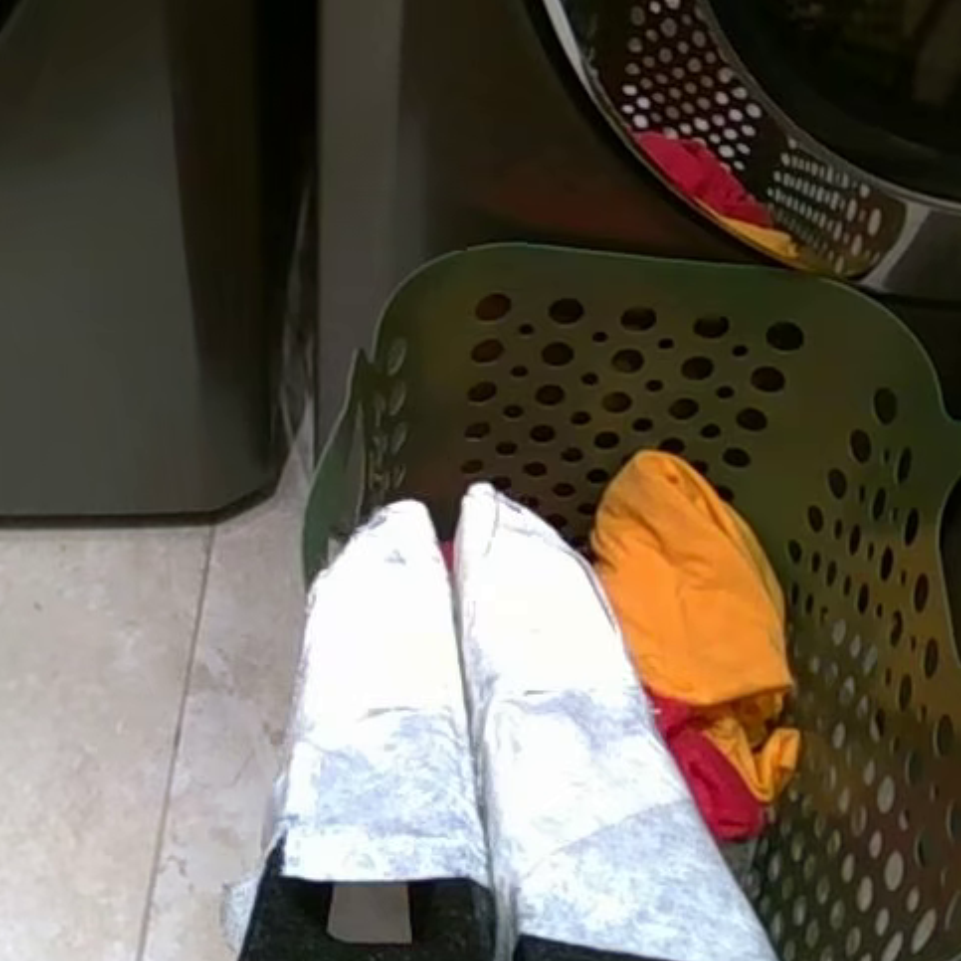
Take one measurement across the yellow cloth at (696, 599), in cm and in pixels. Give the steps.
Real size ≈ 20.6 cm
Edges: (637, 454), (775, 791)
Size in the image = sqrt((775 - 637)^2 + (791 - 454)^2) = 364 px
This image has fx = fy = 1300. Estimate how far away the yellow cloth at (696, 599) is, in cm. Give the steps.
Distance from the camera = focal length * real size / size in the image = 1300 * 20.6 / 364 = 73.6 cm
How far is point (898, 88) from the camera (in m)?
0.595
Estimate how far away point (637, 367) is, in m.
0.714
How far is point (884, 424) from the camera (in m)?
0.662
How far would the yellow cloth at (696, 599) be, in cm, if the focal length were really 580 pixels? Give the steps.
Distance from the camera = focal length * real size / size in the image = 580 * 20.6 / 364 = 32.8 cm
